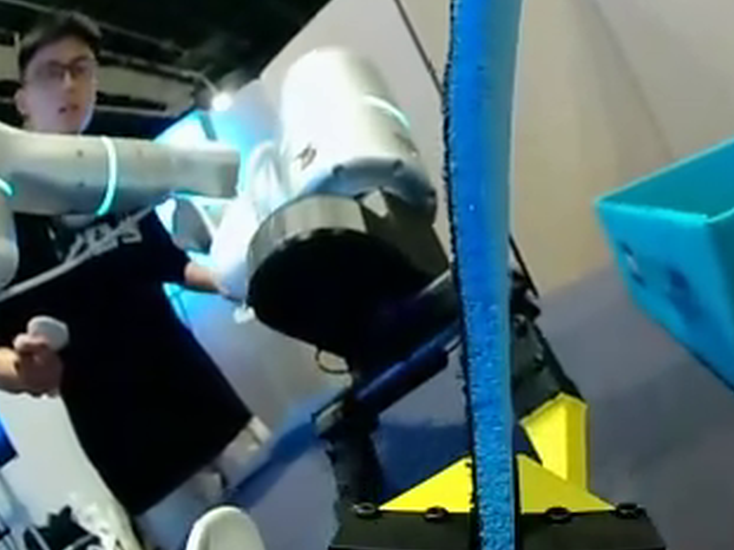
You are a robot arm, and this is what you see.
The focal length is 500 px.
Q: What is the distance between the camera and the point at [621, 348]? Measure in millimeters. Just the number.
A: 472
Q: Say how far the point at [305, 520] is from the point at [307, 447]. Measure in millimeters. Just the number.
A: 227
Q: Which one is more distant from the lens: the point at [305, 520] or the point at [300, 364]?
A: point at [300, 364]
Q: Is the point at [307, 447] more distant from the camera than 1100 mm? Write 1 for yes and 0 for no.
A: 0
